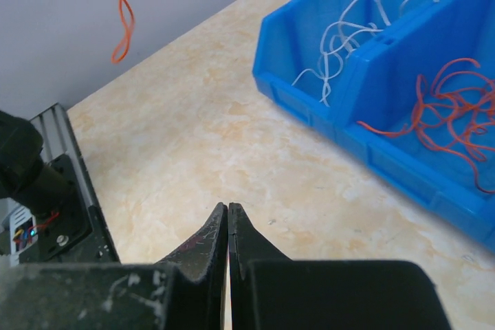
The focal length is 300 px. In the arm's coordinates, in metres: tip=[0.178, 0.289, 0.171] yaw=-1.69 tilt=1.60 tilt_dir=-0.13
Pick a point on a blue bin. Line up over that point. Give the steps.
Blue bin: at (449, 30)
Where the gripper would land: (286, 304)
Gap right in the picture ≈ 0.205 m
Gap up in the picture ≈ 0.213 m
Picture right, in the arm's axes = (cos(yaw), sin(yaw)) = (cos(-1.69), sin(-1.69)) = (-0.119, -0.993)
Picture up, in the arm's axes = (-sin(yaw), cos(yaw)) = (0.993, -0.119)
Move = gap right · picture right + gap up · picture up = 0.205 · (-0.119, -0.993) + 0.213 · (0.993, -0.119) = (0.187, -0.229) m
New position = tip + move = (0.178, 0.289) + (0.187, -0.229) = (0.365, 0.060) m
Distance to move = √(0.187² + (-0.229)²) = 0.296 m
Lined up to begin with (within 0.02 m)? 0.296 ≥ 0.02, so no
